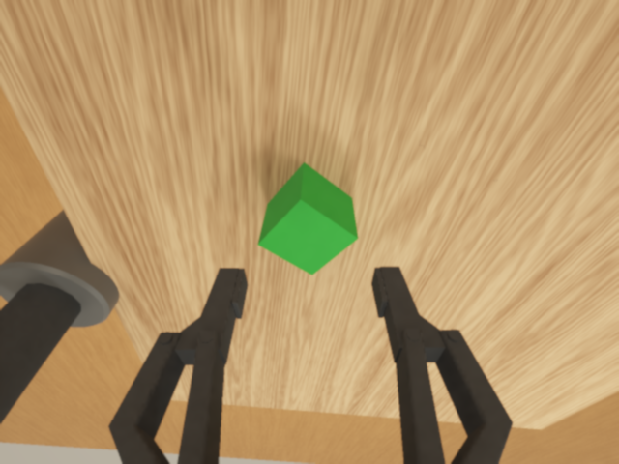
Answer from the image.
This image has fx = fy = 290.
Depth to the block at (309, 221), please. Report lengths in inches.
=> 6.4 inches
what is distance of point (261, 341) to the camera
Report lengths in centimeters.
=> 32.8 centimeters
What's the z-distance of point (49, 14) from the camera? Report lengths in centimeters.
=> 13.9 centimeters
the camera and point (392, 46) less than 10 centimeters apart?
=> no
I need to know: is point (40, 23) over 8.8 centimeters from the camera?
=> yes
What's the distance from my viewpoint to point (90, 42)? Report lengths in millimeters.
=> 145 millimeters
